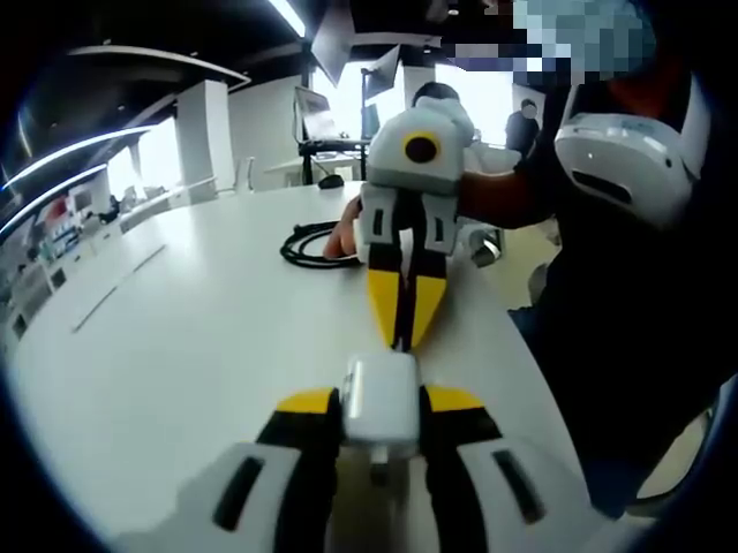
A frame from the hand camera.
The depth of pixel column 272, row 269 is 0.27 m.
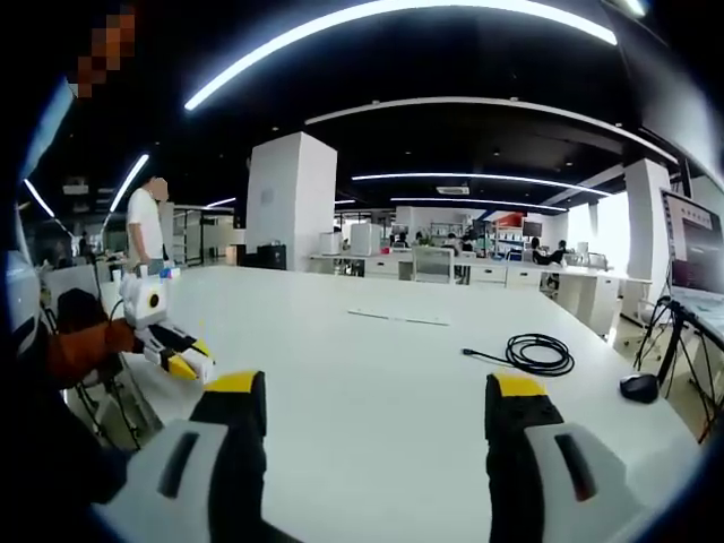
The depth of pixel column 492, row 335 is 0.51 m.
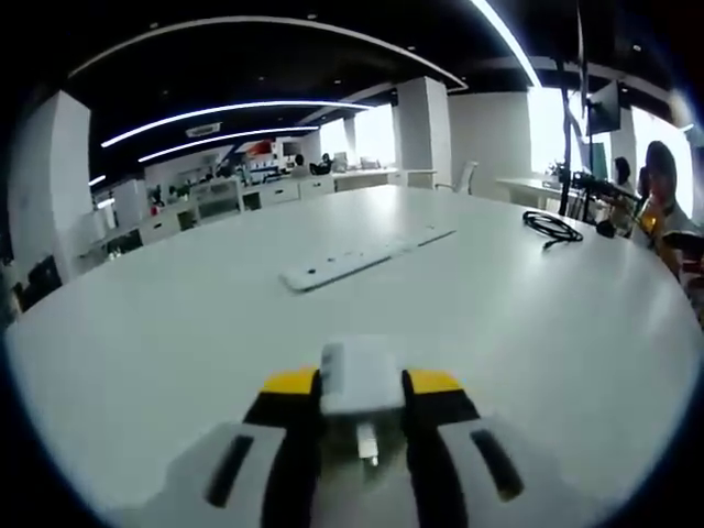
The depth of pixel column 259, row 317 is 0.19 m.
